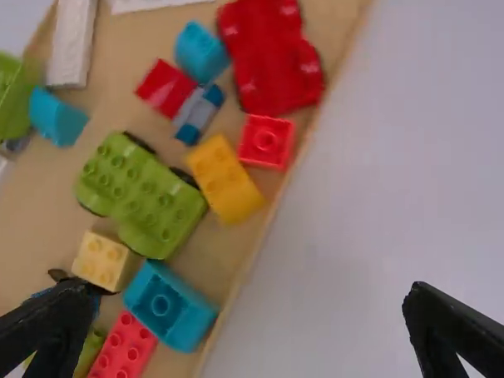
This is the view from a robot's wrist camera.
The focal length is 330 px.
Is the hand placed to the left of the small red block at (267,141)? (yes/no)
yes
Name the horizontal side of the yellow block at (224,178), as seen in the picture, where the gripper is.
right
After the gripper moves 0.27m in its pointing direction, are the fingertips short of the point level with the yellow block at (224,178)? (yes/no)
no
